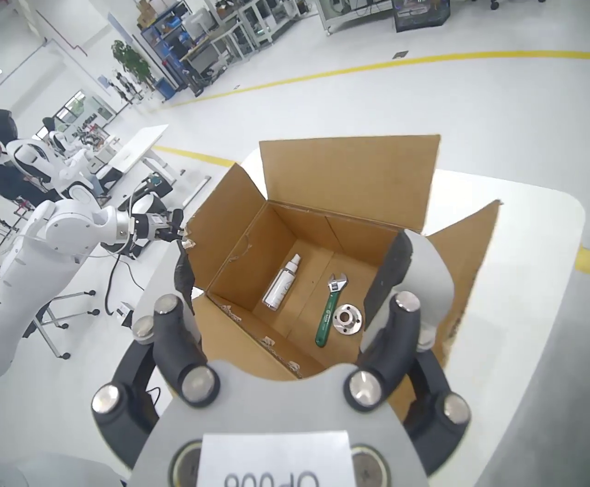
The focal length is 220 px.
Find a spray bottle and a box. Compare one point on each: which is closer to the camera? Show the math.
Spray bottle: pixel (280, 283), depth ≈ 50.5 cm
Box: pixel (345, 180), depth ≈ 31.8 cm
Comparison: 31.8 < 50.5
Closer to the camera: box
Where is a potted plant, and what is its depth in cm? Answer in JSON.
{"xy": [132, 59], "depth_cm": 442.6}
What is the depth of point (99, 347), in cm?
168.9
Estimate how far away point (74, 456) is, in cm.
123.6
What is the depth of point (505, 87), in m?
1.23
